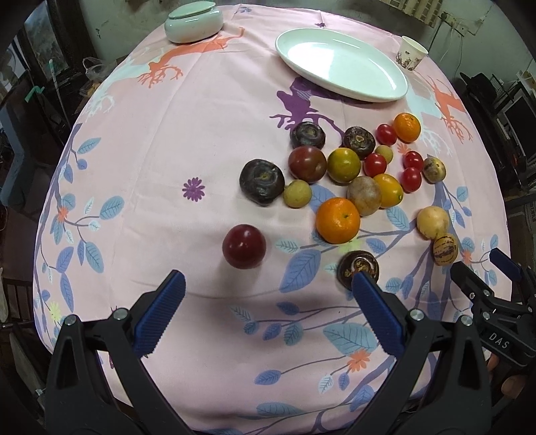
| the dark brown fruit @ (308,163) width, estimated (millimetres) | 40 |
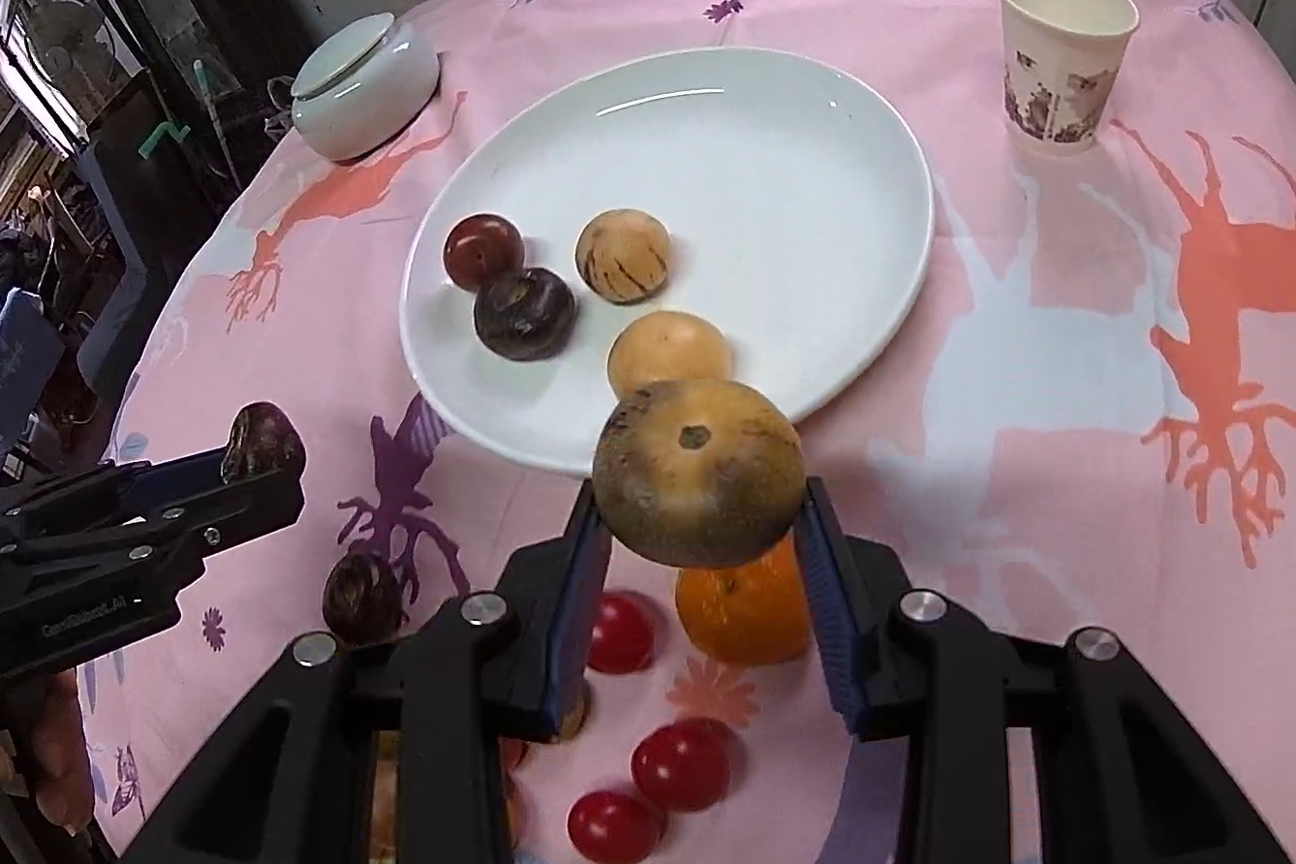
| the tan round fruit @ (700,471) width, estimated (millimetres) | 40 |
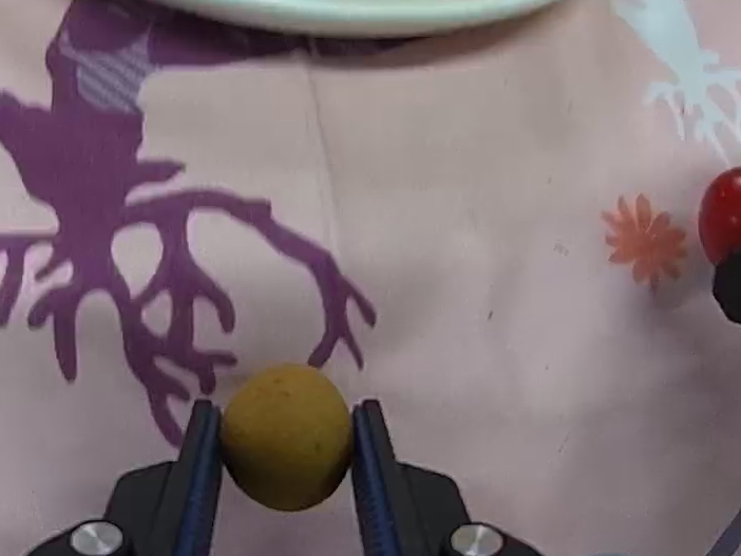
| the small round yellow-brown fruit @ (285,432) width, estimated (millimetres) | 24 |
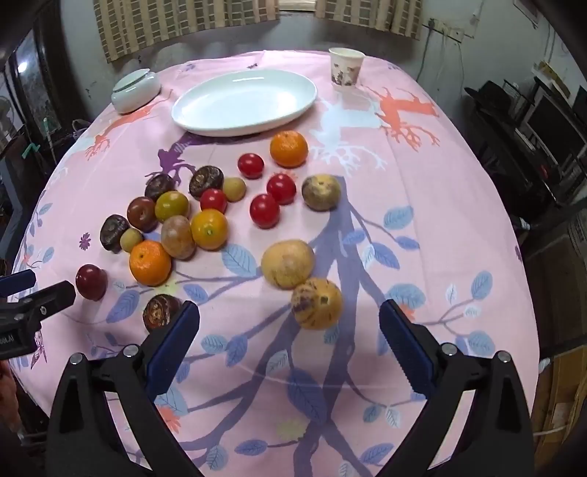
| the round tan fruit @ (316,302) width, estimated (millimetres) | 40 |
